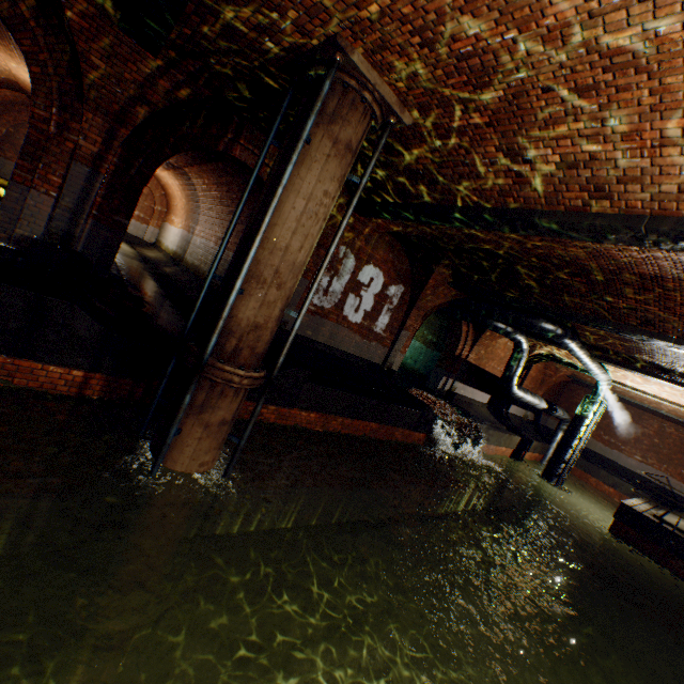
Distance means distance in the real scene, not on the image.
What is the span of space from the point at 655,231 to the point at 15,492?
9810 millimetres

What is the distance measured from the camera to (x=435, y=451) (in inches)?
530

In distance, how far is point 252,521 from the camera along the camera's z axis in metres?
8.80

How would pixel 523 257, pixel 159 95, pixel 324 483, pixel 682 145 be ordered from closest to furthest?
pixel 682 145, pixel 159 95, pixel 523 257, pixel 324 483

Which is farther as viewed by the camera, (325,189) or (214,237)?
(214,237)

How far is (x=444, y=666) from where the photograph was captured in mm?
8789

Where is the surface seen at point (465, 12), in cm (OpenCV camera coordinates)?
(110, -294, 304)

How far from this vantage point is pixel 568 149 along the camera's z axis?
3891 mm

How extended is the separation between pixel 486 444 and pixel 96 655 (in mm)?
14622

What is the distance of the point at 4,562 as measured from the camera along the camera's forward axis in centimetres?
565

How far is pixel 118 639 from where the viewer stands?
5.27 m

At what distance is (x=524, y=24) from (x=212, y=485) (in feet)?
29.1

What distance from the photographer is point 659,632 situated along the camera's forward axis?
11273 millimetres

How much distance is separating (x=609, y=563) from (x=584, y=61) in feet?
53.3

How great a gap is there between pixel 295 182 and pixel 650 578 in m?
16.8

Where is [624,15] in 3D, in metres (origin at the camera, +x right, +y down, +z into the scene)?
(2.10, -2.43, 2.54)

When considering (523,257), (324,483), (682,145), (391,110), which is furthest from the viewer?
(324,483)

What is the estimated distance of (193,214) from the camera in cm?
1838

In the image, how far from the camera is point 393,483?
1213cm

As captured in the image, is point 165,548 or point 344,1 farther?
point 165,548

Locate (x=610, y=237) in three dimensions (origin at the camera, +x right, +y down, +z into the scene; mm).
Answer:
(3552, -1377, 4520)

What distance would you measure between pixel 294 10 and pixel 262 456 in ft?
26.1
